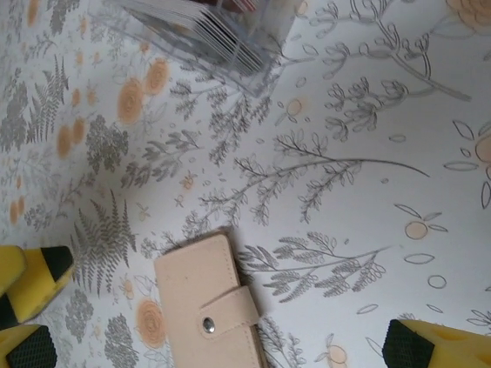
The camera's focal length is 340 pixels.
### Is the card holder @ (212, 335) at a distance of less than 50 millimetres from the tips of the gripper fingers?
No.

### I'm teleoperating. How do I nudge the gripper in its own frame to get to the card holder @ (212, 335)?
2 millimetres to the left, 87 millimetres down, 86 millimetres forward.

